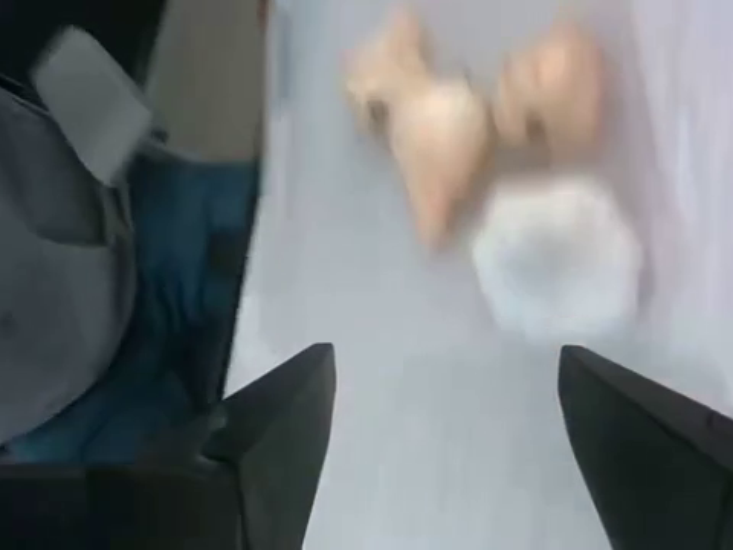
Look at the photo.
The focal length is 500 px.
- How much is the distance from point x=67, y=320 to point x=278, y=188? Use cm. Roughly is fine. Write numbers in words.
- thirty-two centimetres
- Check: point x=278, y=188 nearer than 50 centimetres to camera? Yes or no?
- yes
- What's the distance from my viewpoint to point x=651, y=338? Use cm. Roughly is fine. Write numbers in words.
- sixteen centimetres
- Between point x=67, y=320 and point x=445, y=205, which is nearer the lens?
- point x=445, y=205
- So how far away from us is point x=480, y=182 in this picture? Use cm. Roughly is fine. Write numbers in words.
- twenty-one centimetres
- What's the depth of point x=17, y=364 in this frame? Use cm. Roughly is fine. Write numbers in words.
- forty-five centimetres
